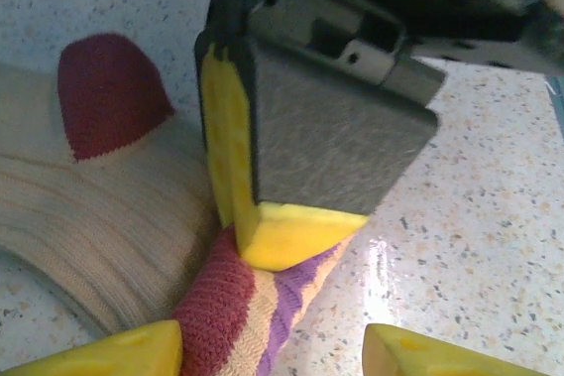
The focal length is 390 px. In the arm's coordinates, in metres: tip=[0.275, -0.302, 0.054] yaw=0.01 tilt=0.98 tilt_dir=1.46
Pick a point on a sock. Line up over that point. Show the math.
Sock: pixel (78, 173)
Going straight down, the gripper lands at: (266, 349)
Offset right in the image ≈ -0.067 m
Offset up in the image ≈ 0.063 m
Image right, in the arm's axes = (cos(yaw), sin(yaw)) = (cos(0.01), sin(0.01)) = (1.000, 0.010)
Image up, in the arm's axes = (-sin(yaw), cos(yaw)) = (-0.010, 1.000)
Move = offset right × image right + offset up × image up = -0.067 × (1.000, 0.010) + 0.063 × (-0.010, 1.000) = (-0.068, 0.062) m
New position = tip + move = (0.275, -0.302) + (-0.068, 0.062) = (0.207, -0.240) m
Distance to move = √((-0.068)² + 0.062²) = 0.092 m
Lined up to begin with (within 0.02 m)? 0.092 ≥ 0.02, so no
